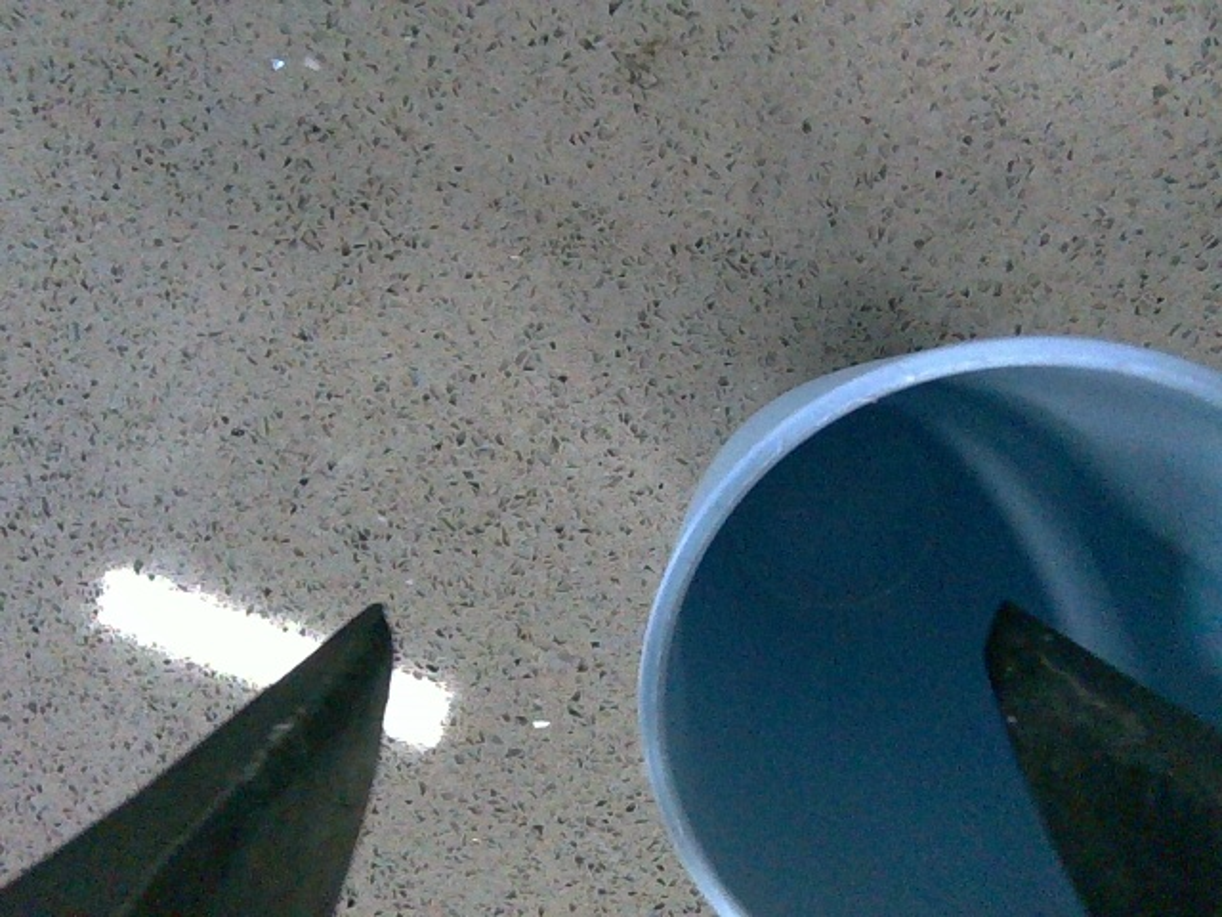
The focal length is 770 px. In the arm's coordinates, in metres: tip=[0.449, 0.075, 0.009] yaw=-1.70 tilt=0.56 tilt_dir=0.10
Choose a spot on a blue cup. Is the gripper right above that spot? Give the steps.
Blue cup: pixel (909, 453)
Going straight down, the gripper lands at: (677, 630)
Error right in the image ≈ 0.051 m
Error up in the image ≈ 0.028 m
Image right, in the arm's axes = (cos(yaw), sin(yaw)) = (cos(-1.70), sin(-1.70)) = (-0.129, -0.992)
Image up, in the arm's axes = (-sin(yaw), cos(yaw)) = (0.992, -0.129)
Move = error right * image right + error up * image up = 0.051 * (-0.129, -0.992) + 0.028 * (0.992, -0.129) = (0.021, -0.054) m
New position = tip + move = (0.449, 0.075) + (0.021, -0.054) = (0.470, 0.021) m
Distance to move = sqrt(0.021^2 + (-0.054)^2) = 0.058 m
Lined up (within 0.02 m)? 0.058 >= 0.02, so no
